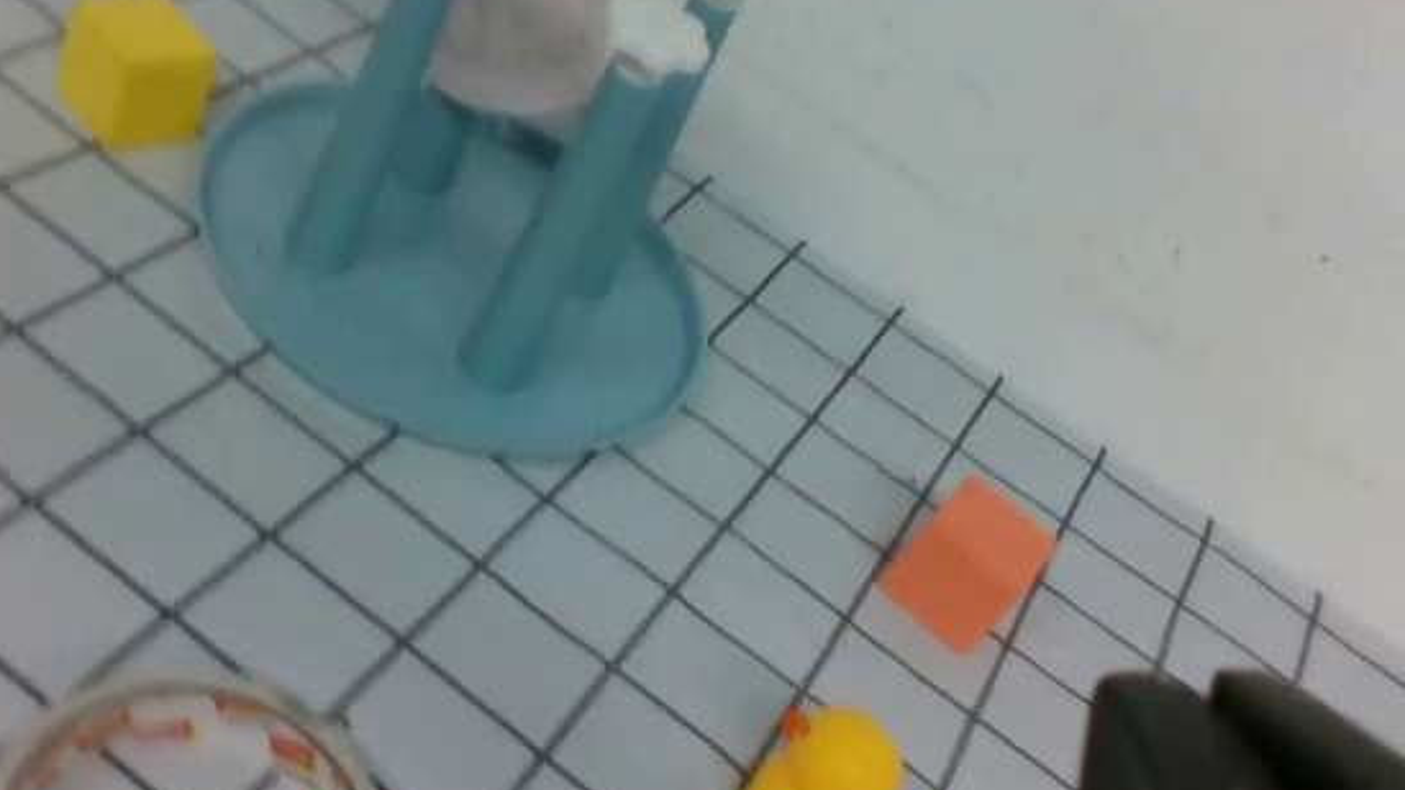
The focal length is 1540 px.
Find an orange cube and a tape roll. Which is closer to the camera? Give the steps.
Orange cube: pixel (980, 552), depth ≈ 48.3 cm
Tape roll: pixel (252, 719), depth ≈ 36.8 cm
Compare the depths: 36.8 < 48.3
Answer: tape roll
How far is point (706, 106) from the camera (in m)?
0.63
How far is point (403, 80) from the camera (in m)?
0.47
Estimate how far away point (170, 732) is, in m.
0.37
